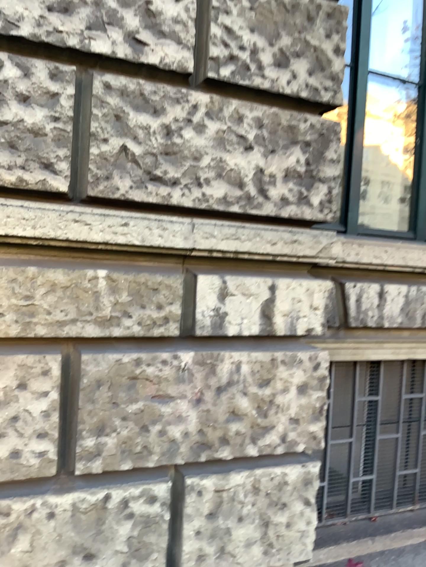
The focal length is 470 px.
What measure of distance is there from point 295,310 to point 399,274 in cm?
96

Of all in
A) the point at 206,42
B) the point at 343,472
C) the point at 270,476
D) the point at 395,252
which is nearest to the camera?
the point at 206,42

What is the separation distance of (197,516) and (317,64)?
1964 mm

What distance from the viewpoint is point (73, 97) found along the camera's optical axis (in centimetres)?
171

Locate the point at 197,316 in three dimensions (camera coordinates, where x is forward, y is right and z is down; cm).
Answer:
(190, -6, 16)

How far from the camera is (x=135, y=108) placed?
1.77 m

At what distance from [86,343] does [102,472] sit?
0.49 m

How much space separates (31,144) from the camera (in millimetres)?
1622

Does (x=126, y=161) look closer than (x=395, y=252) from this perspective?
Yes

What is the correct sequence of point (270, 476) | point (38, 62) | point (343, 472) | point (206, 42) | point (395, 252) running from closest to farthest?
point (38, 62) → point (206, 42) → point (270, 476) → point (395, 252) → point (343, 472)

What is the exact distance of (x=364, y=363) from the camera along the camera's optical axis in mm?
2832

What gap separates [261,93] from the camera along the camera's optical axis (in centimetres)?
198

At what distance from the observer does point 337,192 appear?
6.96 feet

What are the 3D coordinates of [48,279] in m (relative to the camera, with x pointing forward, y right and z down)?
(1.65, -0.57, 0.01)

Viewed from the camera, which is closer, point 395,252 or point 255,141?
point 255,141

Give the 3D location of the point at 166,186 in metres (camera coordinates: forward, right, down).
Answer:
(1.82, -0.18, -0.35)

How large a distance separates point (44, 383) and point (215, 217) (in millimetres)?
894

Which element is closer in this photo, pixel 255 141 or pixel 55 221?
pixel 55 221

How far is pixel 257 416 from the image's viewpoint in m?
2.01

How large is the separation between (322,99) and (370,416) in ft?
6.19

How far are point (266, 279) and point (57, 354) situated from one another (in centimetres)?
89

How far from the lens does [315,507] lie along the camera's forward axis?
256cm

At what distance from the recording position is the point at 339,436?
282 centimetres
